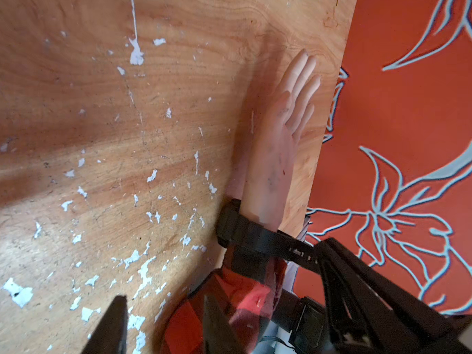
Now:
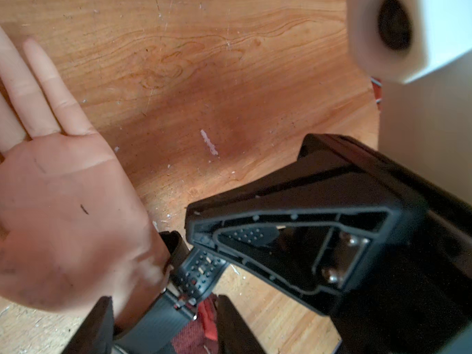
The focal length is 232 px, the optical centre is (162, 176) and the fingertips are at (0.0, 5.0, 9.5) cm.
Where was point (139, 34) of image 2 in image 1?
[252, 3]
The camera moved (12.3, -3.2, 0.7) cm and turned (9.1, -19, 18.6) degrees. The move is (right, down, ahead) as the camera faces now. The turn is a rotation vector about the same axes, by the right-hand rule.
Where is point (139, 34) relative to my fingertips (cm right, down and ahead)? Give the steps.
Same point in image 1: (252, 3)
Lens distortion: small
Without the rotation = (252, 3) rotated by (-9.1, 19, -18.6) degrees = (276, 2)
Disparity in x = 276 - 139 = 137 px
Pixels from centre = 276 - 162 = 114 px
Depth = (focal length * move right - pixels from centre * move ahead) / disparity = (232 * 12.3 - 114 * 0.7) / 137 = (2853.6 - 79.8) / 137 = 2773.8 / 137 = 20.2 cm
Right of the camera ~ -2.1 cm
Down from the camera ~ -11.5 cm
Offset = (right, down, depth) - fingertips = (-2.1, -11.5, 20.2) - (0.0, 5.0, 9.5) = (-2.1, -16.5, 10.7) cm
Between the fingers? no
